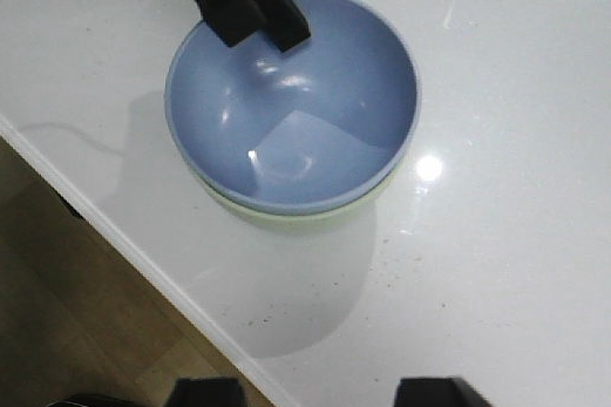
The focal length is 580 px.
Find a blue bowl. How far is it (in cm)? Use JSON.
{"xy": [294, 131], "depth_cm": 37.0}
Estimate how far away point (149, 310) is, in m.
1.155
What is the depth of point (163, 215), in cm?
37.0
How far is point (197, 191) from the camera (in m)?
0.376
